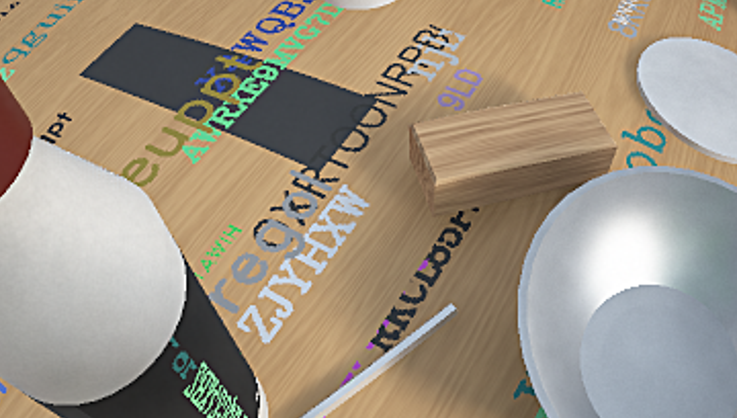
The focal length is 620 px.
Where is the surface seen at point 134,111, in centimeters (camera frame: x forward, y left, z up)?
(31.2, 12.4, 5.5)

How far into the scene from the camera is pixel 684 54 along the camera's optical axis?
0.313 m

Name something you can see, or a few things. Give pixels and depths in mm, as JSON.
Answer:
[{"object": "bowl", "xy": [686, 332], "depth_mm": 219}, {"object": "coaster", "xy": [713, 101], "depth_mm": 291}, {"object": "block", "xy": [508, 152], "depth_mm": 247}, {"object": "bottle", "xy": [64, 277], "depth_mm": 101}]

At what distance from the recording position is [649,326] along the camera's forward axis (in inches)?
8.71

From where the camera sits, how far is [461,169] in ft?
0.798

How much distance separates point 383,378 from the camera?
0.219 meters

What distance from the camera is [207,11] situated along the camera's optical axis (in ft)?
1.184

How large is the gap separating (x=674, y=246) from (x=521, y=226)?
6.5 cm

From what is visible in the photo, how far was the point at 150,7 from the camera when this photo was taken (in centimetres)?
37.2

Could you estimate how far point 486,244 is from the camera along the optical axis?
25.1cm

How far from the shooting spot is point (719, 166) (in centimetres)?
27.1

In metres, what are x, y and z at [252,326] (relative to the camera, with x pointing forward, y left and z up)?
(0.234, 0.045, -0.046)
